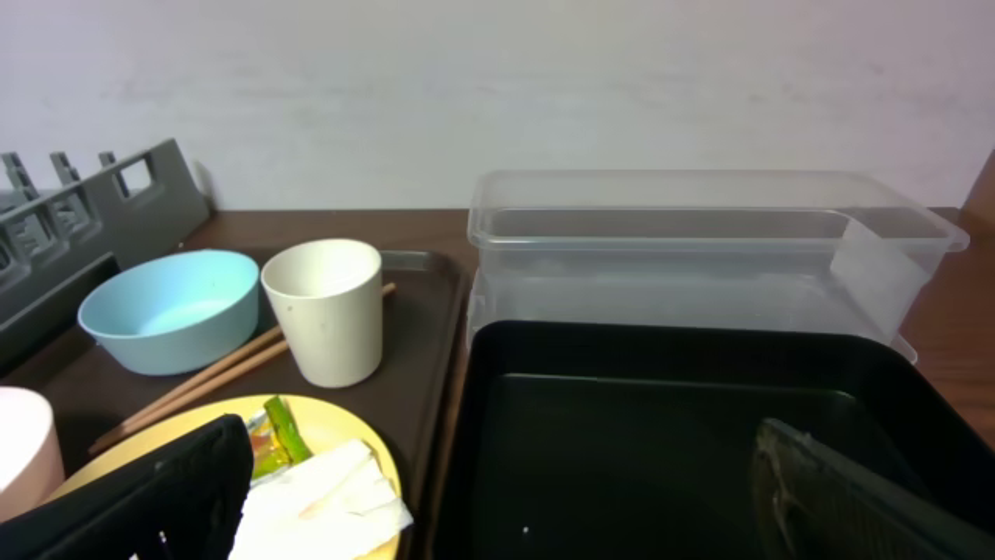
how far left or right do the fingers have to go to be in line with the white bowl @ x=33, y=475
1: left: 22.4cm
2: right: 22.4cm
1
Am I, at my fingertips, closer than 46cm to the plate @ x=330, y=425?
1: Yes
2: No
1
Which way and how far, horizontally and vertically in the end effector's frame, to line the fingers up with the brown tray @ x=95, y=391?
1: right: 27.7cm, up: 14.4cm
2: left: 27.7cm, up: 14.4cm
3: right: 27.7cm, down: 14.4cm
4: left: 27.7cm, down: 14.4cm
4
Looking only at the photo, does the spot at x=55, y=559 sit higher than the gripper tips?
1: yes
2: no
2
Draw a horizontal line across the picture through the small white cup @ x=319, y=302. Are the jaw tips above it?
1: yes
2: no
2
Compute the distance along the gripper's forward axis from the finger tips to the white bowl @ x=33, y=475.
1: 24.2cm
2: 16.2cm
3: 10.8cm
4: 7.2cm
3
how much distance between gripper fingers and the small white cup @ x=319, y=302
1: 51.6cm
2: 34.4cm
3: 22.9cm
3
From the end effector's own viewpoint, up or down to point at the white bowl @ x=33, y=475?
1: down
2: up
1
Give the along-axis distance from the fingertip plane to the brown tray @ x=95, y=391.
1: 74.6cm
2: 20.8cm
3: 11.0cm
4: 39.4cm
2
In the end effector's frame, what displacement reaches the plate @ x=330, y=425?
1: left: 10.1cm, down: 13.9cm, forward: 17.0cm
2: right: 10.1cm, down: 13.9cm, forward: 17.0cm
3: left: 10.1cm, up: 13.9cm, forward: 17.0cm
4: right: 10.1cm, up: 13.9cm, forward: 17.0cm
1
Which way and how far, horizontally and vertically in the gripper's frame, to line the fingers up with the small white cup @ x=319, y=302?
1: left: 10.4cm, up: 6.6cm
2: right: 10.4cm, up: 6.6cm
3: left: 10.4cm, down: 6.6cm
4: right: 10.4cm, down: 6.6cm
3
